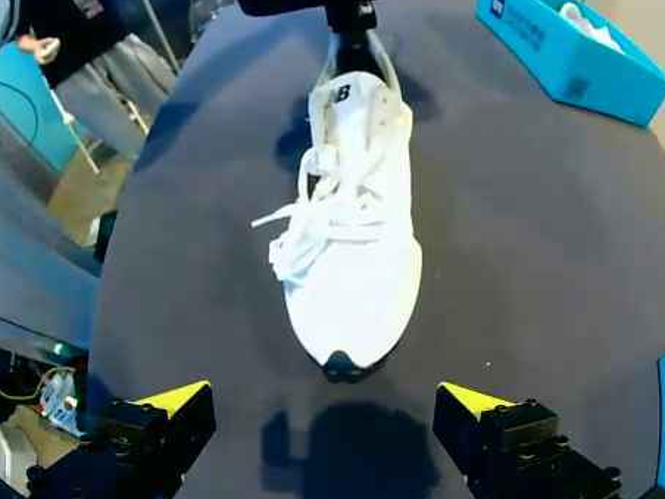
Between the surface at (x=378, y=404) and the surface at (x=199, y=436), what's closest to the camera?
Answer:
The surface at (x=199, y=436)
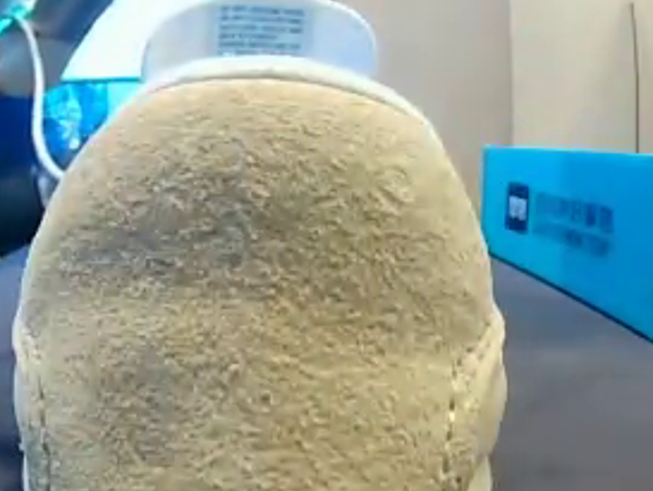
Between the surface at (x=481, y=382) and the surface at (x=572, y=85), what's closest to the camera?
Answer:
The surface at (x=481, y=382)
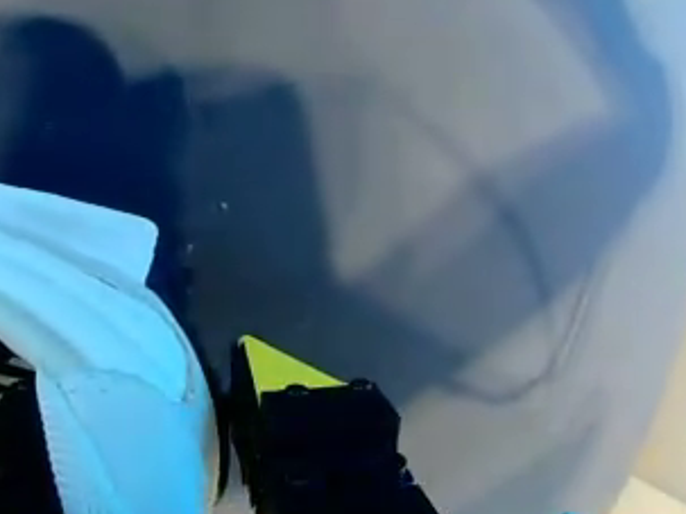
Between the surface at (x=279, y=35) and the surface at (x=75, y=21), what's closest to the camera?
Answer:
The surface at (x=75, y=21)
